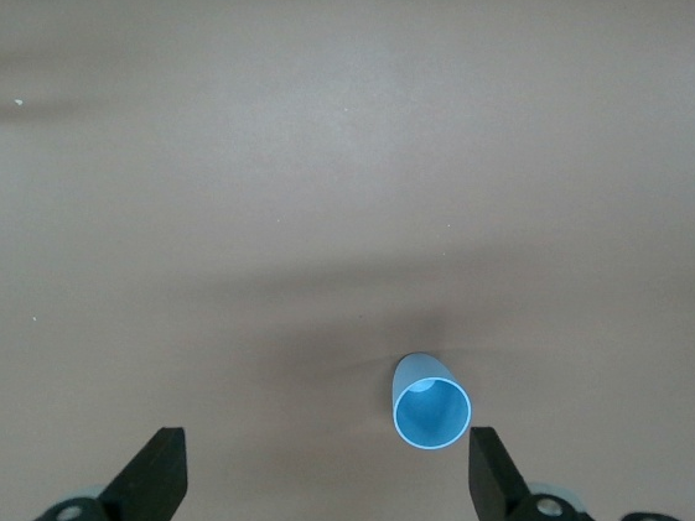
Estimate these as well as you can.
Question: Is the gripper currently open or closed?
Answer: The gripper is open.

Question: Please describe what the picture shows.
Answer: The picture shows a blue cup on a plain greyish surface, with two dark gripper fingers visible at the bottom edge.

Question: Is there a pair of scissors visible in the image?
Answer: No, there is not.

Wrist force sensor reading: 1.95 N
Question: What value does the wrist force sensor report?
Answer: 1.95 N

Question: Depth reading at point (250, 410)? (in m)
Answer: I'd say 0.592 meters.

